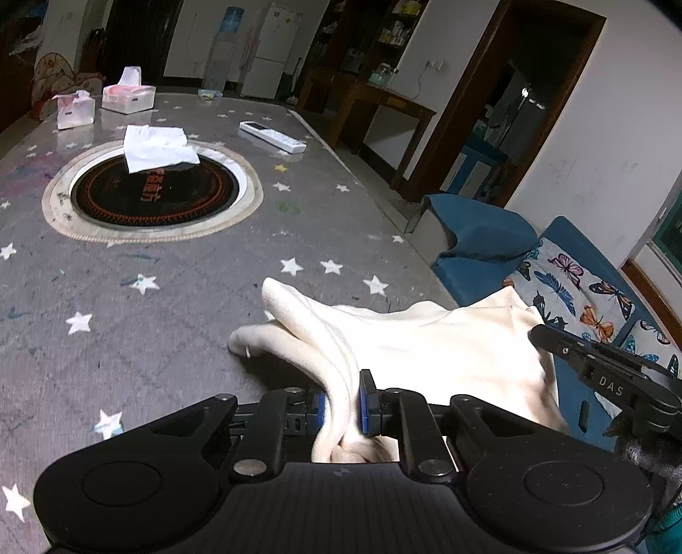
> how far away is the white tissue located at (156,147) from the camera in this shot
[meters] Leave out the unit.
0.396
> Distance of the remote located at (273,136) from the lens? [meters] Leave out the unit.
0.548
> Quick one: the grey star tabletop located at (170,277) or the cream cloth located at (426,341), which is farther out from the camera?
grey star tabletop
